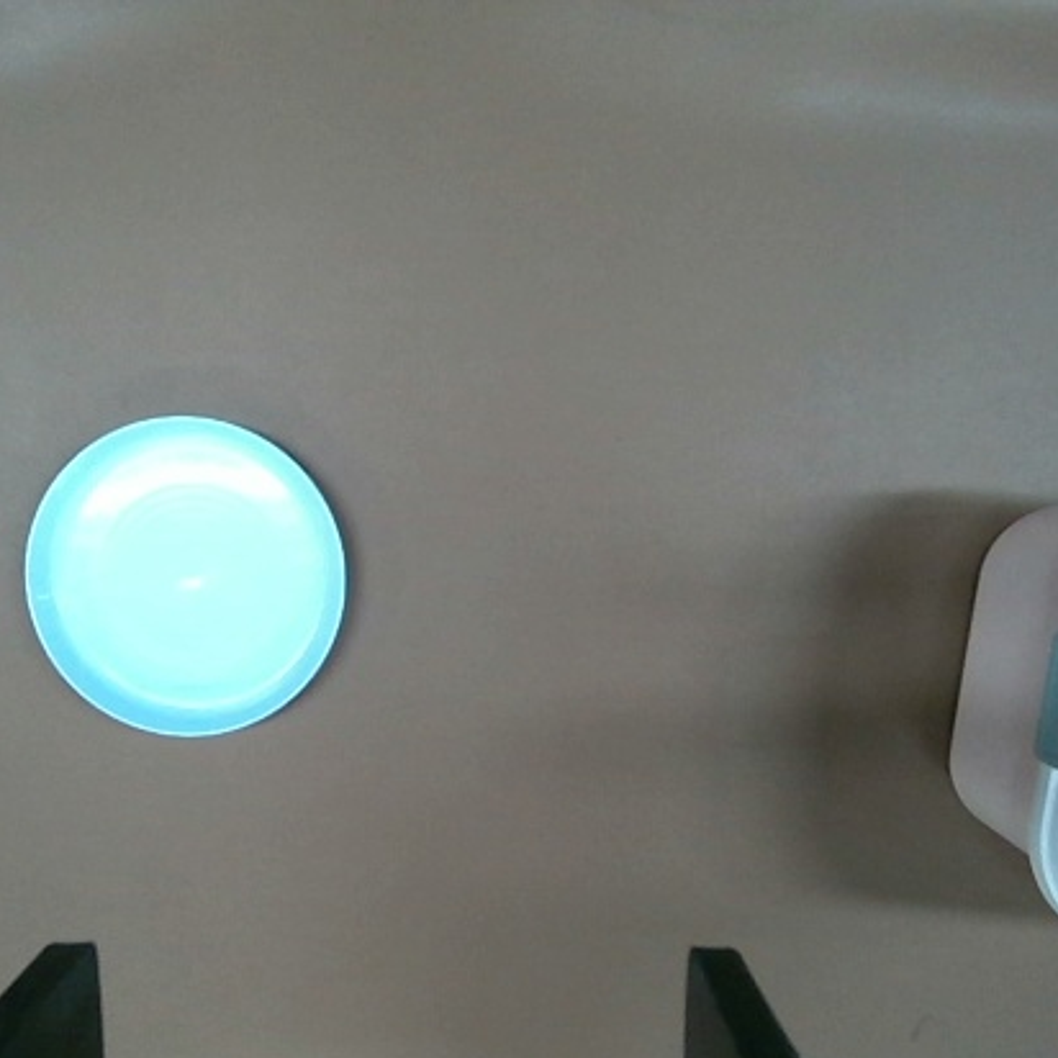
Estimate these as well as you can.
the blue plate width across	18.6 centimeters
